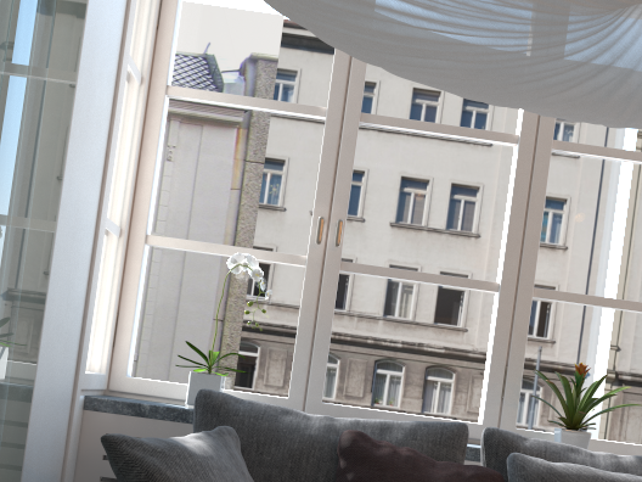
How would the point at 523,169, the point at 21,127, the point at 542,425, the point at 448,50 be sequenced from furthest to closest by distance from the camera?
the point at 542,425 > the point at 523,169 > the point at 21,127 > the point at 448,50

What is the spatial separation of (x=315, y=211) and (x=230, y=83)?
2329 inches

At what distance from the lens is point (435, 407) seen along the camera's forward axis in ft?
189

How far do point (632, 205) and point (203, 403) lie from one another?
5304 cm

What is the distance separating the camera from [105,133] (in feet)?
10.8

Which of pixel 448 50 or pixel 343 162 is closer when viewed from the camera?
pixel 448 50

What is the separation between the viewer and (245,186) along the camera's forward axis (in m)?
61.5

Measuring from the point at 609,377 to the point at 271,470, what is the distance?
52.0 meters

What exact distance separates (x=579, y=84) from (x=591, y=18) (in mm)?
244

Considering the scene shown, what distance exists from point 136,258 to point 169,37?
2.58 feet

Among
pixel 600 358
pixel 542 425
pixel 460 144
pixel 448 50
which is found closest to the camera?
pixel 448 50

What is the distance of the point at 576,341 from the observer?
183 ft

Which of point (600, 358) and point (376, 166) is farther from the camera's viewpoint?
point (376, 166)

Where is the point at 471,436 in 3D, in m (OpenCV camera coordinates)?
(0.53, 0.68, 3.72)

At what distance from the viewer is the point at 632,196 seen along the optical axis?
53.8 metres

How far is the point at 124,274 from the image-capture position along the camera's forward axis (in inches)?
149

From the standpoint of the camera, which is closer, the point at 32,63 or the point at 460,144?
the point at 32,63

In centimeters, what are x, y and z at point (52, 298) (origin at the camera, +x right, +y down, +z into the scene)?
(-72, 16, 289)

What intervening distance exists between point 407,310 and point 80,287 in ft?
185

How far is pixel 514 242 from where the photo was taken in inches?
150

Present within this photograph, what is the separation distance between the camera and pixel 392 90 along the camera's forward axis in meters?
61.0

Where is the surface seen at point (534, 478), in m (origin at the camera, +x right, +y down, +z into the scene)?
(0.60, 0.67, 2.96)

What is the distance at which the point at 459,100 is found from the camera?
59861 mm
